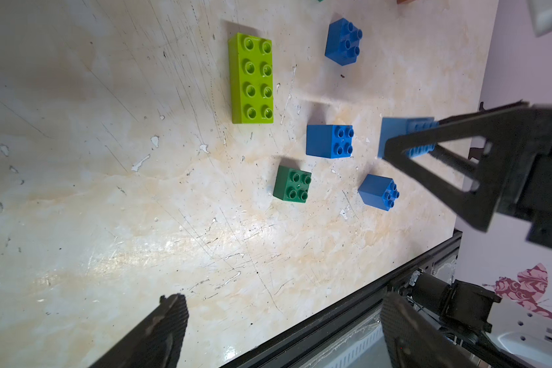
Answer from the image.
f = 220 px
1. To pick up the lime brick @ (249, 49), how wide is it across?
3.5 cm
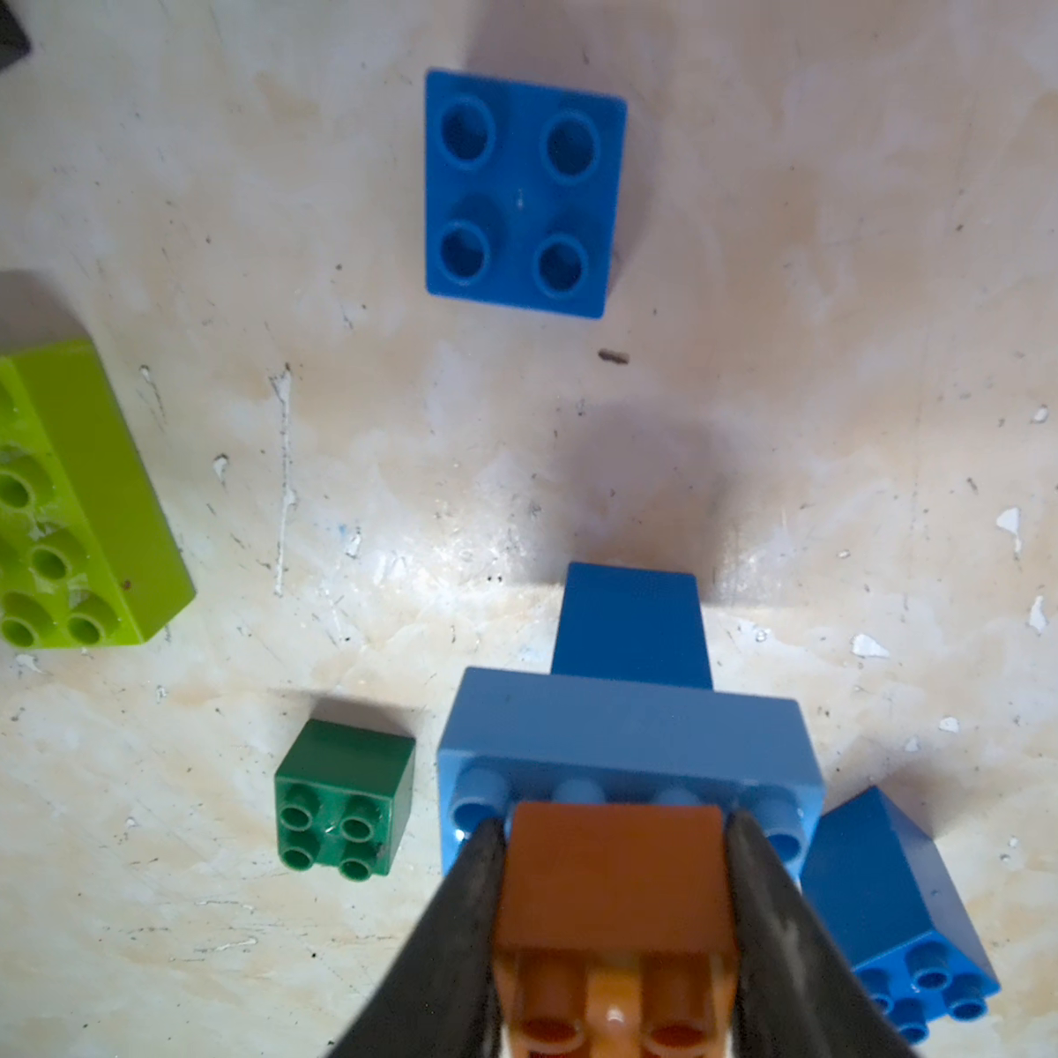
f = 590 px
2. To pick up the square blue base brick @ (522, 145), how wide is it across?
3.1 cm
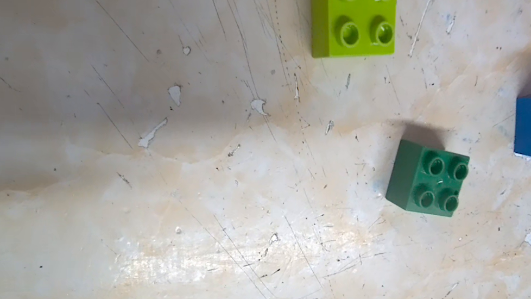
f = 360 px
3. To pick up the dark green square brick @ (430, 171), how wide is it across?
3.6 cm
